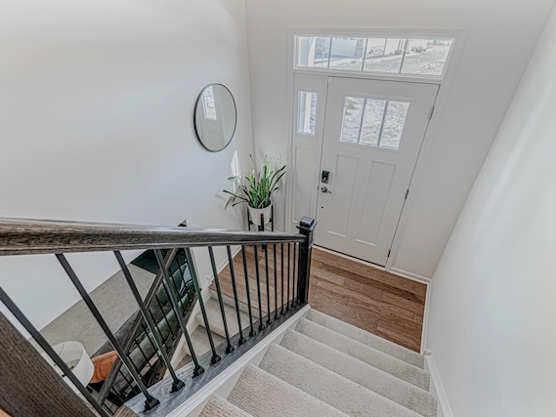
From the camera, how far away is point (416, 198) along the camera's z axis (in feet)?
9.61

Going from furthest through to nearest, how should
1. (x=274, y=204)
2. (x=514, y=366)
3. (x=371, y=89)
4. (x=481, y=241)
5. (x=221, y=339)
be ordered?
(x=274, y=204), (x=221, y=339), (x=371, y=89), (x=481, y=241), (x=514, y=366)

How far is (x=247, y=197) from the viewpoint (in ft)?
11.7

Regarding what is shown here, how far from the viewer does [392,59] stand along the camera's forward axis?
2.45 metres

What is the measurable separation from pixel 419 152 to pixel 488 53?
0.87 meters

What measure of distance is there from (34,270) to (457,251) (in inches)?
117

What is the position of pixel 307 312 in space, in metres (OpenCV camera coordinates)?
(0.26, 0.94, 2.65)

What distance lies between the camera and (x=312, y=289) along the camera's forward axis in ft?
10.9

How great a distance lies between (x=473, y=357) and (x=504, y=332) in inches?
13.6

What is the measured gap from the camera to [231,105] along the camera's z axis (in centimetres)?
293

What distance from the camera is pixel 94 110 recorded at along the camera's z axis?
1.71 meters

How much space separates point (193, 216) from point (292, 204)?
1.40m

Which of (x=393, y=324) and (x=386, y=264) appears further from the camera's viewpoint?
(x=386, y=264)

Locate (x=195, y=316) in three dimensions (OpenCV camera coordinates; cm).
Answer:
(-86, 114, 308)

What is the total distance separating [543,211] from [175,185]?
234cm

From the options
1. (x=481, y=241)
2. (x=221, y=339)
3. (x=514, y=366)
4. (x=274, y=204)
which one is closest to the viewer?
(x=514, y=366)

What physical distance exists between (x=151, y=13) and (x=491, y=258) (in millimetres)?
2577

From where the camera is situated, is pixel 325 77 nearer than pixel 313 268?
Yes

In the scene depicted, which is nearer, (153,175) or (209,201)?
(153,175)

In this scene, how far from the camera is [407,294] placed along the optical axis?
10.7 feet

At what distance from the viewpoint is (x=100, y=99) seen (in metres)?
1.73

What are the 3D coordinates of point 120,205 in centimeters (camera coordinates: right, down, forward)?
(-107, -2, 200)

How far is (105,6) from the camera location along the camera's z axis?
5.38 ft
